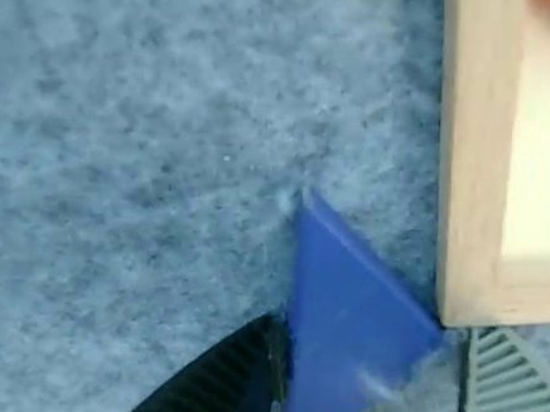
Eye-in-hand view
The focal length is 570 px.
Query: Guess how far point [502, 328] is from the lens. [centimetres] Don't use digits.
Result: Eleven centimetres
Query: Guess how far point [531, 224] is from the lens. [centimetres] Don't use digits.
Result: Ten centimetres
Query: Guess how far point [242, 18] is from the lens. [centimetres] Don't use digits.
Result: Nine centimetres
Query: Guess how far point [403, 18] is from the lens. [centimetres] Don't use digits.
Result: Nine centimetres
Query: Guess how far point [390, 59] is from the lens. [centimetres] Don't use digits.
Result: Nine centimetres
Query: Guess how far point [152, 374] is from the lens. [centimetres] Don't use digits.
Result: Twelve centimetres
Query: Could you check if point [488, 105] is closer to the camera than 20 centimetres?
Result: Yes
